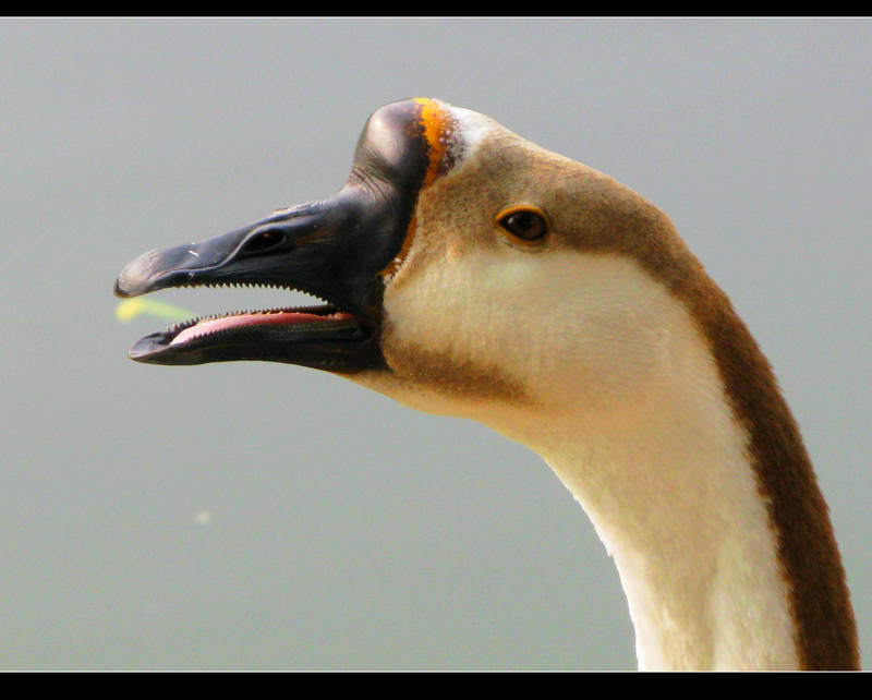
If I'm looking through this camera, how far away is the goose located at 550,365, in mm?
Around 482 mm.

